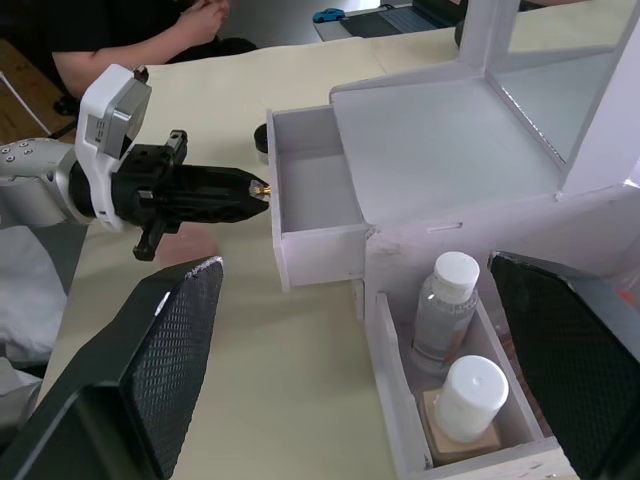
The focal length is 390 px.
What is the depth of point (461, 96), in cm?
31.2
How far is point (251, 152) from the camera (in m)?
0.475
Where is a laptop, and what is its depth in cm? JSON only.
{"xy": [381, 20], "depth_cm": 103.8}
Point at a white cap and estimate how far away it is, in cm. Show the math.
Pixel: (456, 270)
Endpoints: (446, 302), (462, 253)
Span in pixels = √((462 - 446)² + (302 - 253)²) = 52 px
Real span ≈ 2.8 cm
Depth = focal length · real span / span in pixels = 390 · 2.8 / 52 = 21.0 cm
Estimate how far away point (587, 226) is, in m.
0.245
